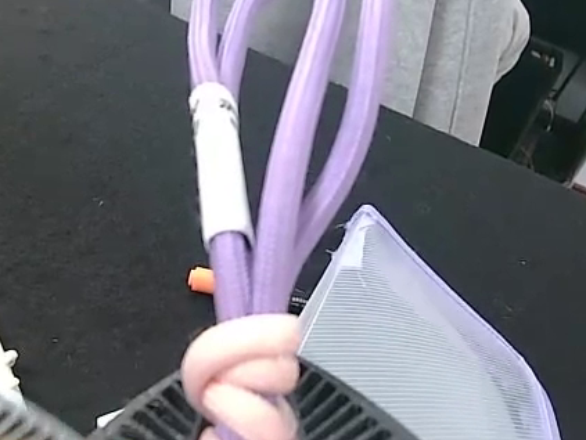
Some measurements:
How much more remote from the camera is point (x=132, y=22) than point (x=335, y=365)?
about 22.0 cm
What is the distance between the camera and point (x=85, y=222)?
about 32.0 cm
i need the depth for point (x=370, y=421)
about 10.3 cm
I'd like the distance from the camera to point (x=4, y=277).
about 28.4 cm
Calculate the distance from point (x=370, y=421) to point (x=4, y=277).
about 23.1 cm
